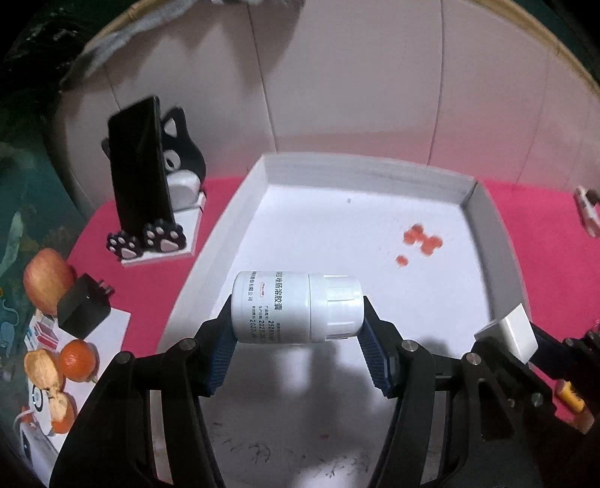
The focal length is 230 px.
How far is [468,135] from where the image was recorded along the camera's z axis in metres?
0.209

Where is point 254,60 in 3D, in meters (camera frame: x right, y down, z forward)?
(-0.043, -0.186, 0.174)

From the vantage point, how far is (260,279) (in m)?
0.100

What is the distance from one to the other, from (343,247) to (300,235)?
0.042m

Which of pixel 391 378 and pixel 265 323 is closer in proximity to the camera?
pixel 391 378

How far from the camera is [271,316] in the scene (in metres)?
0.092

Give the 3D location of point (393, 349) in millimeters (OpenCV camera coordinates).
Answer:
(35, 38, 74)

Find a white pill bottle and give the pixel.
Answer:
[296,306]

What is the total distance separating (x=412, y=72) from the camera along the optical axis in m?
0.168

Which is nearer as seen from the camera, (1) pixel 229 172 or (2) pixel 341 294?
(2) pixel 341 294

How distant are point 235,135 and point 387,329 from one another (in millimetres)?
252

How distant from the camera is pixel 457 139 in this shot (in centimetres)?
21.7

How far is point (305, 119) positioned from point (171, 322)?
23.1cm

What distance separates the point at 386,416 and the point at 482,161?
1.079 feet

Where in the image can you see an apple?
(47, 278)

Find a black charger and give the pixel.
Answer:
(84,306)

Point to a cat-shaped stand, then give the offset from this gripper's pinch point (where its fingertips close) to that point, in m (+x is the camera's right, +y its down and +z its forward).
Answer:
(185, 189), offset (-0.124, -0.097, 0.100)

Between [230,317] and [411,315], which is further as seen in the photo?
[411,315]

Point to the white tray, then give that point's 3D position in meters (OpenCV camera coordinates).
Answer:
(360,169), at (0.067, -0.080, 0.229)

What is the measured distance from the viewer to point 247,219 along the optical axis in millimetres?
226

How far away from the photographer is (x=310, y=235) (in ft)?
0.707

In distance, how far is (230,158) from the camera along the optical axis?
0.268 m
